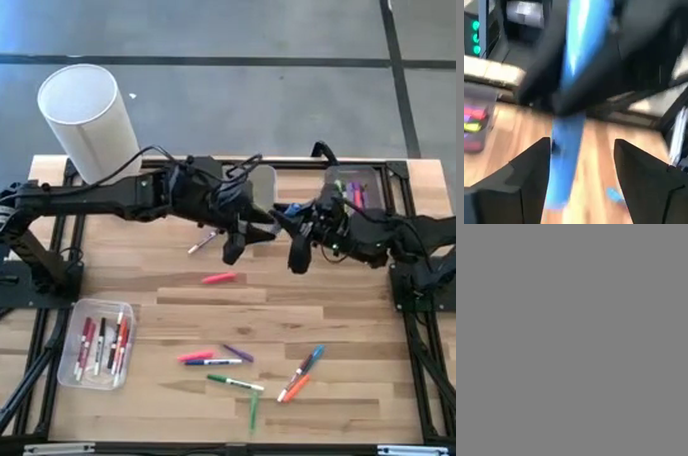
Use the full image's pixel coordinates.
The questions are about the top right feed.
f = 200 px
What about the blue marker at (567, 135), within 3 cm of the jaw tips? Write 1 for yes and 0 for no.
1
